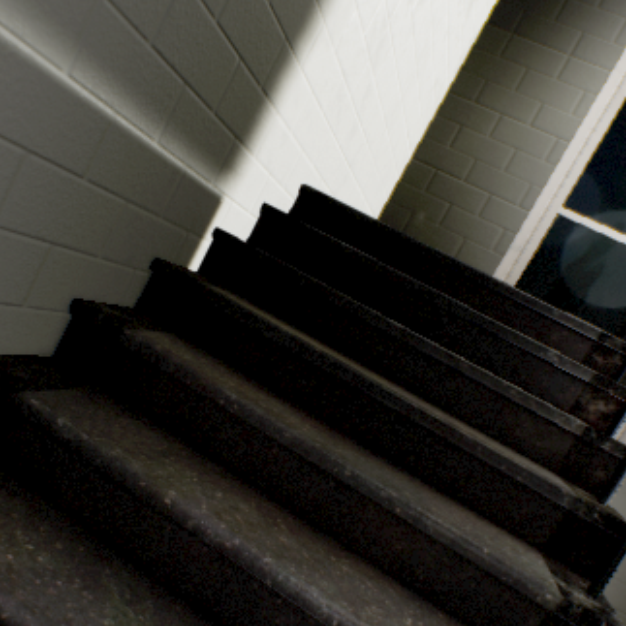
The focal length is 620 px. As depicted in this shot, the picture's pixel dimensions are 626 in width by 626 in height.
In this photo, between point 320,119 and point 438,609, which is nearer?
point 438,609

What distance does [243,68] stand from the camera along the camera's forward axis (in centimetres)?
184

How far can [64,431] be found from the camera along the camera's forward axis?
1242 mm

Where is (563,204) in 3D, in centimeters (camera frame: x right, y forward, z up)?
(169, 447, 72)

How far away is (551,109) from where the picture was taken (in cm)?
436

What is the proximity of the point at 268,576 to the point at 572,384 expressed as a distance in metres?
1.47

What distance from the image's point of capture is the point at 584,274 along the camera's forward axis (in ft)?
14.5

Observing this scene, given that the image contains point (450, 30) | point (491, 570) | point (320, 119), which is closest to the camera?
point (491, 570)

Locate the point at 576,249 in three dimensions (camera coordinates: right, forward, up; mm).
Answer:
(1770, 4428, 412)

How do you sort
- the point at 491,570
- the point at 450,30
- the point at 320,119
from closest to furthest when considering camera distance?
1. the point at 491,570
2. the point at 320,119
3. the point at 450,30

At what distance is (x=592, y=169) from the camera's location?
4.45 meters

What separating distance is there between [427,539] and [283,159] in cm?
157

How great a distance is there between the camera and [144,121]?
5.00ft

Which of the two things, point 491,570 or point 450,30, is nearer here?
point 491,570

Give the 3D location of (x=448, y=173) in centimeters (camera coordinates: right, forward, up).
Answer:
(91, 445, 94)

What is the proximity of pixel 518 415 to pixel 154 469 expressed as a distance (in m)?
1.18

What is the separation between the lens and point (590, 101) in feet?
14.2

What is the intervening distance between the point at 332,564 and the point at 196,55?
1268 mm

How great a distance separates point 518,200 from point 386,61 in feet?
5.76

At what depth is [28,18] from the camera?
1.09 meters

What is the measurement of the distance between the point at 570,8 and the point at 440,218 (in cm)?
156

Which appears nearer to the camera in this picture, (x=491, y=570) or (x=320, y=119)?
(x=491, y=570)

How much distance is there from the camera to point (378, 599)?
1244mm
